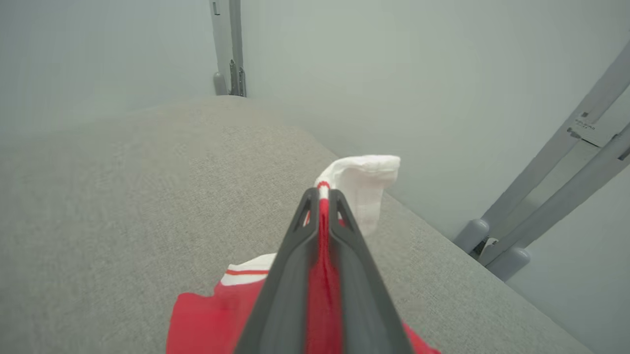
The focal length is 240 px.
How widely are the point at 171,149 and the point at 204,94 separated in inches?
25.30

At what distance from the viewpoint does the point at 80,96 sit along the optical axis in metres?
0.641

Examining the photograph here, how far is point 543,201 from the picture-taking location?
1.408 feet

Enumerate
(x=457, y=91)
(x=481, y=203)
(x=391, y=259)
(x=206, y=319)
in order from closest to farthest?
(x=206, y=319)
(x=391, y=259)
(x=457, y=91)
(x=481, y=203)

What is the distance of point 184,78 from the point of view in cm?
81.2

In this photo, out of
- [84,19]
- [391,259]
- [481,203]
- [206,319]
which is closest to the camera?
[206,319]

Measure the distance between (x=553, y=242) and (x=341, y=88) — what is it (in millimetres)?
562

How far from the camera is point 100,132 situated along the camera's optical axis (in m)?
0.360

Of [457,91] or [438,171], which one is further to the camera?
[438,171]

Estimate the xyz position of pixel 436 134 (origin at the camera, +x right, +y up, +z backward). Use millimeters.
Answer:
(263, 89, -518)

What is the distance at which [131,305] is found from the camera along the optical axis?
0.191 meters

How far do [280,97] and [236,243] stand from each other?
2.333 feet

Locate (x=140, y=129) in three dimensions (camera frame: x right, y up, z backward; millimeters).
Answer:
(-272, 74, -375)

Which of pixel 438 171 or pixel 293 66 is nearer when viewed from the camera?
pixel 438 171

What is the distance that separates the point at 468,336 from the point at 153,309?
271 millimetres

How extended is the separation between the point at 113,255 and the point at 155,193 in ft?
0.261

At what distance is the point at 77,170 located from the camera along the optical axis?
0.294 meters

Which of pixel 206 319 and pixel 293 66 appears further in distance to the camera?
pixel 293 66

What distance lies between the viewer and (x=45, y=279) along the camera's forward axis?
0.198 metres

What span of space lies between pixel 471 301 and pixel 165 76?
93.9cm

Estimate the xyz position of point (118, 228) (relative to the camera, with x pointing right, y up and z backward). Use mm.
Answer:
(-197, -53, -240)

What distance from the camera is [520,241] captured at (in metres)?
0.473

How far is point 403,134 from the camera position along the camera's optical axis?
57.4 centimetres
